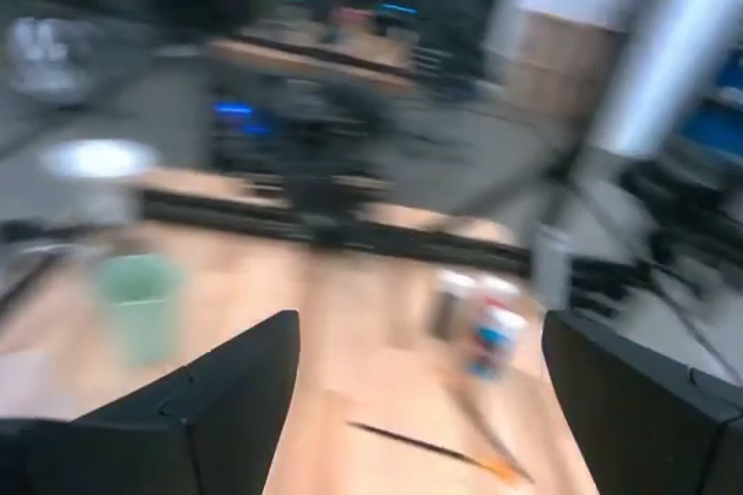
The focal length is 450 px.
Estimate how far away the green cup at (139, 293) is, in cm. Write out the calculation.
Real span ≈ 12.1 cm
Endpoints: (134, 255), (148, 363)
Apparent span = √((148 − 134)² + (363 − 255)²) = 109 px
Depth = focal length × real span ÷ apparent span = 450 × 12.1 ÷ 109 = 50.0 cm
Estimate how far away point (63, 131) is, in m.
2.653
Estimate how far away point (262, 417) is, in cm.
8.0
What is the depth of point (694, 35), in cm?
292.4
